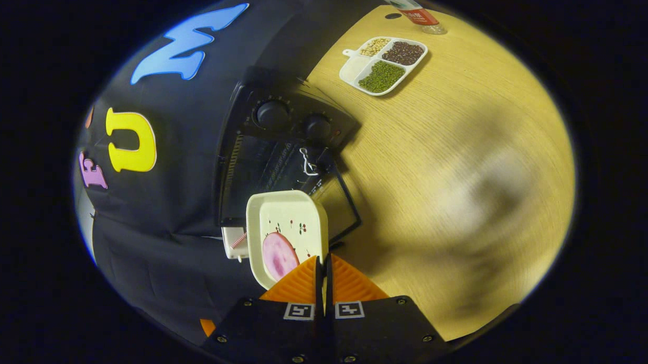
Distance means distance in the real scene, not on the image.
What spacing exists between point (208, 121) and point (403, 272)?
1.933ft

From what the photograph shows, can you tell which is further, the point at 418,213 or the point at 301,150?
the point at 301,150

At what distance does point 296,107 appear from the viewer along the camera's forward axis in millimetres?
196

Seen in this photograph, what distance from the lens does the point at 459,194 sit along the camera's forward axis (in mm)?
143

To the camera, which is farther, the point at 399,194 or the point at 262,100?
the point at 399,194

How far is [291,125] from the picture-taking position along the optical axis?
22.0cm

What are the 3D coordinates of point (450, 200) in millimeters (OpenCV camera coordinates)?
(145, 23, 151)

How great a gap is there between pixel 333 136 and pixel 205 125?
0.39m

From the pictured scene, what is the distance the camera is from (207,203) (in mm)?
656

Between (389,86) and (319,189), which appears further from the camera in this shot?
(319,189)

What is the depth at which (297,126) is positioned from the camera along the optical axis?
0.739 feet

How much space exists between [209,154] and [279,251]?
0.48 metres

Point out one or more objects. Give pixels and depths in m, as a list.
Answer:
- black electric oven (279, 147): 0.393 m
- wooden counter (457, 153): 0.146 m

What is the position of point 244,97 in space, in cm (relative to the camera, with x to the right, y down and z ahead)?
(-8.9, -11.1, 15.2)

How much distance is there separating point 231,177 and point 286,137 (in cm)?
11.4

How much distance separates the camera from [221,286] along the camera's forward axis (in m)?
0.73

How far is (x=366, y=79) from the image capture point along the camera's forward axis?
0.24 meters

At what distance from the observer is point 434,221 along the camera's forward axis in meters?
0.16
